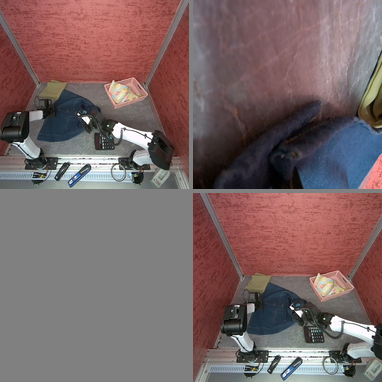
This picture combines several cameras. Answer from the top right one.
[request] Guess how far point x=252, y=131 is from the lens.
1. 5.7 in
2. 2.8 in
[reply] 2
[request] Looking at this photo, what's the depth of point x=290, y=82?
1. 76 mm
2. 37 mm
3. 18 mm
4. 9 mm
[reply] 1
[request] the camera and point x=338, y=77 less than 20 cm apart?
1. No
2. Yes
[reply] 2
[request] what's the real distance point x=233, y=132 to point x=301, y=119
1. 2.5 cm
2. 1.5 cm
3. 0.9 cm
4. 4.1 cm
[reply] 4
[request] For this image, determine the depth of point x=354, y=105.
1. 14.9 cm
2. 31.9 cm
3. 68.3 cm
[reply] 1
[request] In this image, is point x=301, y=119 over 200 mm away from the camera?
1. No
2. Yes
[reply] 1
